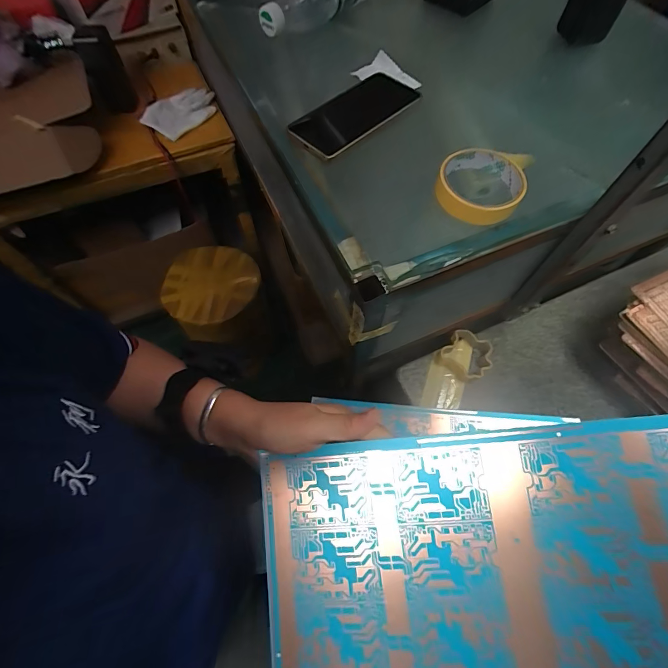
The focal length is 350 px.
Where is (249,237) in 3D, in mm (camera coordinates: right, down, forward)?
(-225, -258, 939)

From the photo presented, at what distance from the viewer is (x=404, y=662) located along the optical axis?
252 mm

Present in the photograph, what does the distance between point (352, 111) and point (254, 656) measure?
2.222 ft

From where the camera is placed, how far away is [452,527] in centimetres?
26.0

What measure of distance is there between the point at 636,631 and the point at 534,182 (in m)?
0.38

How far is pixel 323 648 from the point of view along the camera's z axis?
10.34 inches

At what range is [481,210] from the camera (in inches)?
13.54

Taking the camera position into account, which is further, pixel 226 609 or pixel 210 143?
pixel 210 143

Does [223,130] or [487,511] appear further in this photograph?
[223,130]

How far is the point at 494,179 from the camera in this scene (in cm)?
37.7

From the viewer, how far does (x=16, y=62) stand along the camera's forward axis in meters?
0.60

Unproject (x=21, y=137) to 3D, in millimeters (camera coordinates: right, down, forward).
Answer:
(-508, -320, 571)

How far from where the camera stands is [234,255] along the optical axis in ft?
2.76

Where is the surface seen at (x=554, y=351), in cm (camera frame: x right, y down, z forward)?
(34.5, 2.7, 55.1)

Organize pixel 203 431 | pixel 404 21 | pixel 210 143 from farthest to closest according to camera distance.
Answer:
1. pixel 210 143
2. pixel 404 21
3. pixel 203 431

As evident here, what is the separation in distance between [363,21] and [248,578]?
81.0cm

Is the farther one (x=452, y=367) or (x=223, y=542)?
(x=452, y=367)

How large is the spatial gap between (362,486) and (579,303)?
529mm

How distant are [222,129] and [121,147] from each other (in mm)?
190

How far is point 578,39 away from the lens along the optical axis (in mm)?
494

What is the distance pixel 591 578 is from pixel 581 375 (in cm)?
36.7

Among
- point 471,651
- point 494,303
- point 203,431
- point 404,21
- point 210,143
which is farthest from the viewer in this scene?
point 210,143

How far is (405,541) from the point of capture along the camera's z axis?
26.4cm
